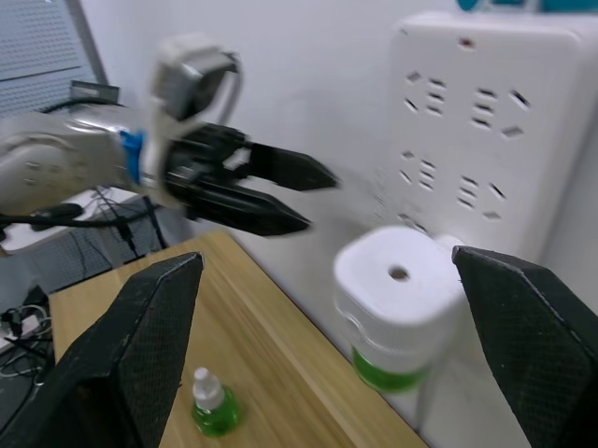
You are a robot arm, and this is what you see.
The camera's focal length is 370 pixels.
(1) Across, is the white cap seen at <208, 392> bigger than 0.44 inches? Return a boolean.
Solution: True
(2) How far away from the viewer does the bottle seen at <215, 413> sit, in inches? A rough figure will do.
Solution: 14 inches
